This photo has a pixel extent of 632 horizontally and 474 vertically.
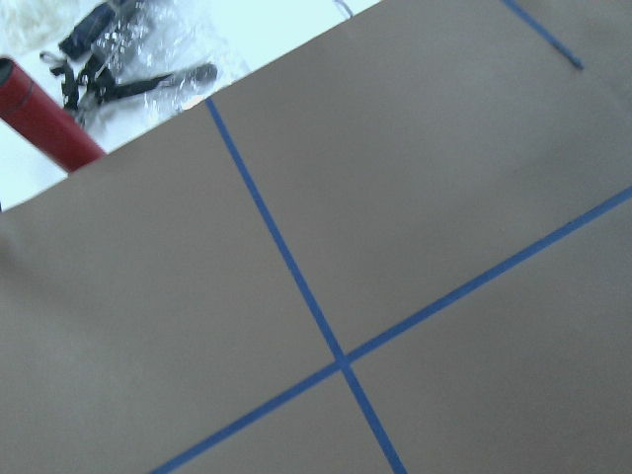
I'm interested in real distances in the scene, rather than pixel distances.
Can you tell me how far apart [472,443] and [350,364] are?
12.1cm

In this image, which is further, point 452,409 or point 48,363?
point 48,363

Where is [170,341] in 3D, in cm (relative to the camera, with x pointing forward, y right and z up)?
(46.8, -14.9, -10.3)

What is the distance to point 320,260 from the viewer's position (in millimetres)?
470

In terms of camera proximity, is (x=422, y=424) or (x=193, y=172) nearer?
(x=422, y=424)

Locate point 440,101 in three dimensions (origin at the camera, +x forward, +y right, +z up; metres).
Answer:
(0.520, 0.141, 0.157)

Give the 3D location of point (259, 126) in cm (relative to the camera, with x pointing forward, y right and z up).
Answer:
(55.0, -6.8, 13.5)

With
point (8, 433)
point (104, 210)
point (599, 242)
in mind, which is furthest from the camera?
point (104, 210)

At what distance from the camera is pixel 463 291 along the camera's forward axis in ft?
1.42

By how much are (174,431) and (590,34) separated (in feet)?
2.01

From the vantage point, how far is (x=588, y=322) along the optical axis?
403mm

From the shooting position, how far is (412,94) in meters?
0.53

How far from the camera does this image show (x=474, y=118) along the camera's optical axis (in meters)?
0.50

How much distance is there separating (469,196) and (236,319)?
0.27 m

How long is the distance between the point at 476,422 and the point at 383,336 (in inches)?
4.15

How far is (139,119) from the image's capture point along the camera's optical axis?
73.3cm

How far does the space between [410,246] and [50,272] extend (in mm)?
405

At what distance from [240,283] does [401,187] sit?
197 mm

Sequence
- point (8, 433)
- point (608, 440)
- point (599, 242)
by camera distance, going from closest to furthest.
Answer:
point (608, 440)
point (599, 242)
point (8, 433)

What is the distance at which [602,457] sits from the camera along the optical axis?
0.36 meters

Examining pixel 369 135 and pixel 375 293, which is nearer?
pixel 375 293

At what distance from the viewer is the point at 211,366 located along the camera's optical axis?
0.45 m

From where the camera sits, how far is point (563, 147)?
470 mm
